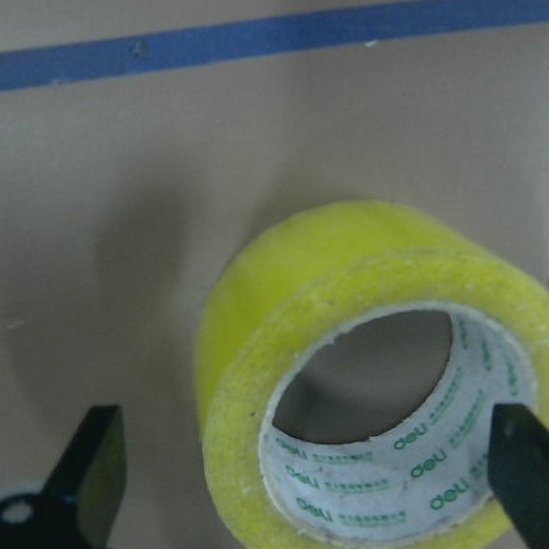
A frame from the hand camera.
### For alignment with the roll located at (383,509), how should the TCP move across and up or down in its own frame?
right: 0.028 metres, down: 0.047 metres

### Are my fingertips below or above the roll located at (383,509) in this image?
above

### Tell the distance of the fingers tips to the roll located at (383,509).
approx. 0.064 metres

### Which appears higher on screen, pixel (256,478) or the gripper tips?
the gripper tips

